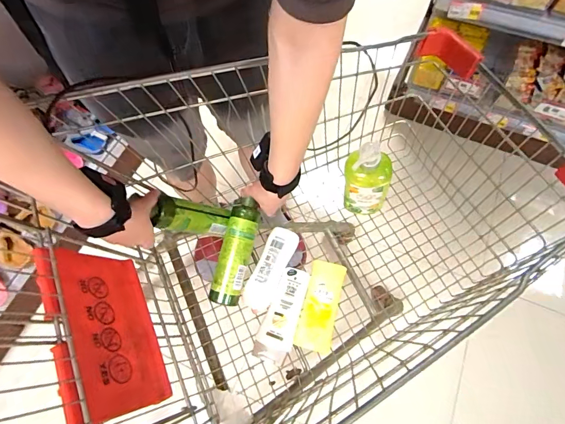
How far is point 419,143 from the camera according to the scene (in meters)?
0.71

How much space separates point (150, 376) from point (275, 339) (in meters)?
0.23

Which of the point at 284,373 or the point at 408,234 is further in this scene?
the point at 408,234

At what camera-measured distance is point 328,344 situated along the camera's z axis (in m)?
0.63

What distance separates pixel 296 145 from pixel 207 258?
88.0 centimetres

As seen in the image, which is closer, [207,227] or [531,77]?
[207,227]

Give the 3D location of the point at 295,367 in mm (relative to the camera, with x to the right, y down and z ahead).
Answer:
(23, 280, 631)

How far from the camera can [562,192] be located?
1.506ft

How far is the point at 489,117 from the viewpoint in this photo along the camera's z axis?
1209mm

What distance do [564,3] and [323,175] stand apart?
2.671ft

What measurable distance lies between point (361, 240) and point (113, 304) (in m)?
0.46

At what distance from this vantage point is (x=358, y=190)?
61.6 centimetres

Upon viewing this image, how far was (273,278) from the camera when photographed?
661 millimetres

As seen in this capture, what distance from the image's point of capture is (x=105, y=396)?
1.322ft

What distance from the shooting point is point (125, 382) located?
0.44 m

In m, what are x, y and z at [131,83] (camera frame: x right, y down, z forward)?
(-0.187, -0.159, 0.434)

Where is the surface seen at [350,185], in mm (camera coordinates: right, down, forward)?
(121, -47, 620)

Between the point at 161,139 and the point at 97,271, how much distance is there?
0.27 meters

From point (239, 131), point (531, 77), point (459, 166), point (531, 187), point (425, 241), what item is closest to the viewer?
point (531, 187)

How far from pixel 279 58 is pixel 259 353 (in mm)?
486

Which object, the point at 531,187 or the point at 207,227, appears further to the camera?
the point at 207,227

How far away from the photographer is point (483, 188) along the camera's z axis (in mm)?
582

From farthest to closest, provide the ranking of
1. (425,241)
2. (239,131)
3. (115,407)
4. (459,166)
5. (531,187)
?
(239,131)
(425,241)
(459,166)
(531,187)
(115,407)
